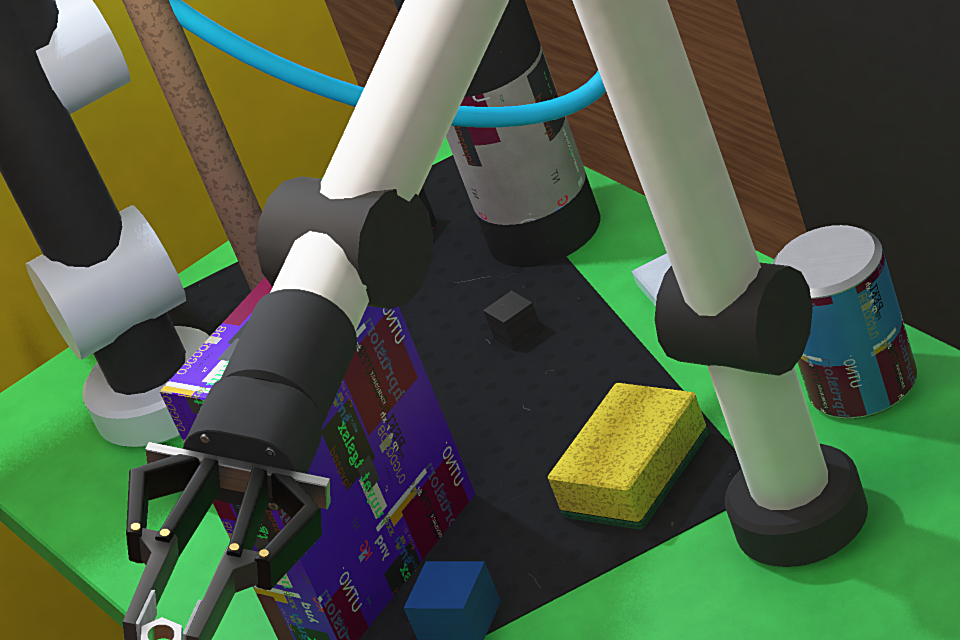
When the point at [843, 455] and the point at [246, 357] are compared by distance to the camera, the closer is the point at [246, 357].
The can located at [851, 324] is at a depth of 189 cm.
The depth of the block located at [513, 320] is 210 cm.
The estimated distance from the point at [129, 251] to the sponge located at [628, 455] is 42 cm.
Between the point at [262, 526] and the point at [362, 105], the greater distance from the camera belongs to the point at [262, 526].
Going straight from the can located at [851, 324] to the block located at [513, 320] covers 30 cm.
